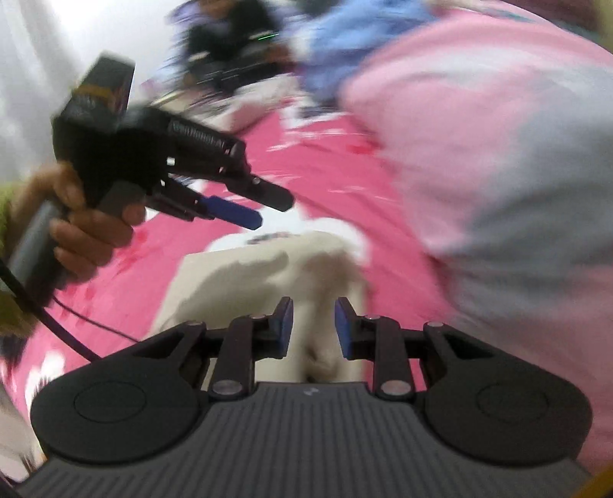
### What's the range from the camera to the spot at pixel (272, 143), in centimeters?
55.6 centimeters

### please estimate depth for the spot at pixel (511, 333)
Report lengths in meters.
0.149 meters

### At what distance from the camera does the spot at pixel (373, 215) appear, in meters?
0.355 meters

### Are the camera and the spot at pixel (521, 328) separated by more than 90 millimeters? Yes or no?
yes

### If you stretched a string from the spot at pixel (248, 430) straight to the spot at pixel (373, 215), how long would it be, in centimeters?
33.1 centimeters

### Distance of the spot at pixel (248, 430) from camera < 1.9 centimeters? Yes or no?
no

